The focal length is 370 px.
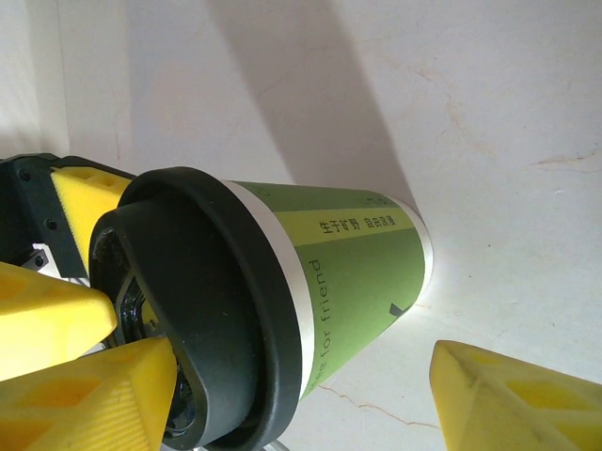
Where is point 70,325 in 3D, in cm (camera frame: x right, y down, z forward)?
(-6.8, 3.0, 10.9)

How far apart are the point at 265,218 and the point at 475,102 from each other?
10.8cm

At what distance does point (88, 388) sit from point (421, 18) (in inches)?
7.01

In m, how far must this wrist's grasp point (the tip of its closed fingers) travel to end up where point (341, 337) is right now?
0.02

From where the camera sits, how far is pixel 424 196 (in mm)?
169

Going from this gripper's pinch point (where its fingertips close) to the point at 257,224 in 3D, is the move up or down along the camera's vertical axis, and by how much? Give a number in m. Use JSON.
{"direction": "up", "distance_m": 0.034}

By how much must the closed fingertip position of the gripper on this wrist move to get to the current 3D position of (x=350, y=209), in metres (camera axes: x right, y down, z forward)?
(0.017, -0.039, 0.036)

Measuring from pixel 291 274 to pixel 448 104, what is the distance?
0.11 metres

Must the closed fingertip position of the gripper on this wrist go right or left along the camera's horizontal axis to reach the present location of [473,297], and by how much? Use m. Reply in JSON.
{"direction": "right", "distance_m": 0.074}

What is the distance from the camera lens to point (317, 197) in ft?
0.41

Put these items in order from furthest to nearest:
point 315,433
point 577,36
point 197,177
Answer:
point 315,433 → point 577,36 → point 197,177

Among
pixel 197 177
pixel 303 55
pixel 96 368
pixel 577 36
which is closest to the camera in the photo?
pixel 96 368

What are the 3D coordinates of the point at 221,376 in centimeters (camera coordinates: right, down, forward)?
(-1.7, 3.3, 8.1)

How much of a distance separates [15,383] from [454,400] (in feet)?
0.29

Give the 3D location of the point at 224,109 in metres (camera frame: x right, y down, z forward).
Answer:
(-0.055, -0.085, 0.270)

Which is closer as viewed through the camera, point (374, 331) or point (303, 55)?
point (374, 331)

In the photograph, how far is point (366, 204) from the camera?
0.470 feet

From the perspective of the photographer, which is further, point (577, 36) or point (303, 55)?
point (303, 55)

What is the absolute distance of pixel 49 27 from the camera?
579mm

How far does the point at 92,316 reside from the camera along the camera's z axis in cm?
11.2

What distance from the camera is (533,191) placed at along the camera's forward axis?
0.14 m

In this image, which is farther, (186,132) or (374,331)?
(186,132)

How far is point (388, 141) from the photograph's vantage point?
0.587 feet

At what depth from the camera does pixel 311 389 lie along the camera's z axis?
0.10 meters

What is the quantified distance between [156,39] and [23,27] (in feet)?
1.28

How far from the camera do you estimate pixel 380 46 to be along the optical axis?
0.17 meters

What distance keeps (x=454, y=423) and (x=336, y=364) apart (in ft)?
0.12
